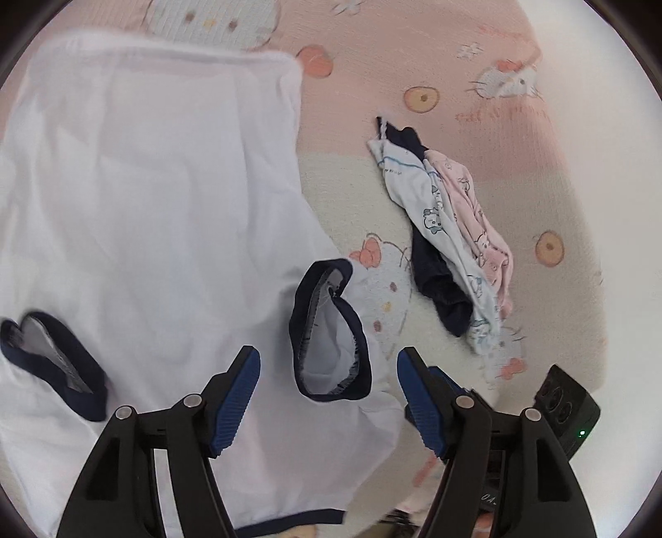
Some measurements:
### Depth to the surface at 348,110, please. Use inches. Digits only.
12.0

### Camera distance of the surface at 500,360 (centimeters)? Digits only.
38.0

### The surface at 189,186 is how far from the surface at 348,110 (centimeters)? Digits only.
26.6

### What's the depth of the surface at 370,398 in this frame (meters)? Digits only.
0.181

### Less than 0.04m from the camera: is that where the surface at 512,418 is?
no

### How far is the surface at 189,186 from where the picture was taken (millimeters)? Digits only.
151

